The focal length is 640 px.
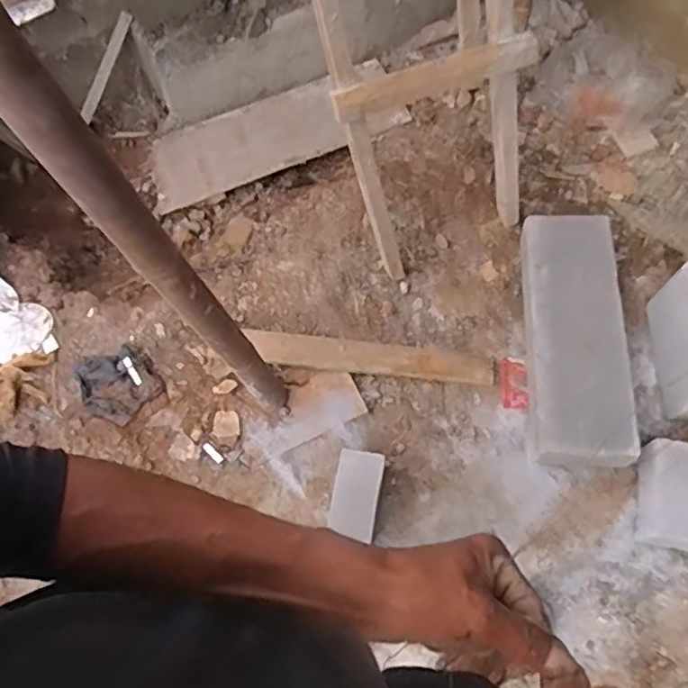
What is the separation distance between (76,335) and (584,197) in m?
1.435

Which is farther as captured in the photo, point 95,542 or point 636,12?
point 636,12

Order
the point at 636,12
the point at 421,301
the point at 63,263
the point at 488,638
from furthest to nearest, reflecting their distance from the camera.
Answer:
the point at 636,12
the point at 63,263
the point at 421,301
the point at 488,638

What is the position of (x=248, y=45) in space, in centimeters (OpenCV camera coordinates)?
(-30.3, -95.3, 203.8)

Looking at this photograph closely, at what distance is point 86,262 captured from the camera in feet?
6.392

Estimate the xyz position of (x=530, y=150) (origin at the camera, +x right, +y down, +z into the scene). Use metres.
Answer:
(0.566, -0.585, 1.935)

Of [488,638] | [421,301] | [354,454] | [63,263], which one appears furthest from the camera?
[63,263]

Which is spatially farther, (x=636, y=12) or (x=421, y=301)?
(x=636, y=12)

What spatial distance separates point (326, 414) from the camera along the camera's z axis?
1480 mm

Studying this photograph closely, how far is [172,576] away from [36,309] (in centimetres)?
150.8

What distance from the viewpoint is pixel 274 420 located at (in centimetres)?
148.5

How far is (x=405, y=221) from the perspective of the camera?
5.812ft

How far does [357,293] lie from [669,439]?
2.606 ft

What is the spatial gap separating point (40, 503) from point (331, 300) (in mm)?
1268

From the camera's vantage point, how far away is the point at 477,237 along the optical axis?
5.653ft

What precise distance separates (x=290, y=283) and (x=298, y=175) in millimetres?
541

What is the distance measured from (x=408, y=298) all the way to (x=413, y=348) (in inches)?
6.08

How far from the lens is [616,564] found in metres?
1.360

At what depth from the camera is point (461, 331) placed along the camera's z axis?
1.579m

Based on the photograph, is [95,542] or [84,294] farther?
[84,294]

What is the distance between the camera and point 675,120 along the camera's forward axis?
188.6 cm

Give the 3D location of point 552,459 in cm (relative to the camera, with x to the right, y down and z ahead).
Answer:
(44.8, 24.9, 137.3)

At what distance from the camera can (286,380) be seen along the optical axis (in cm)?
152.4
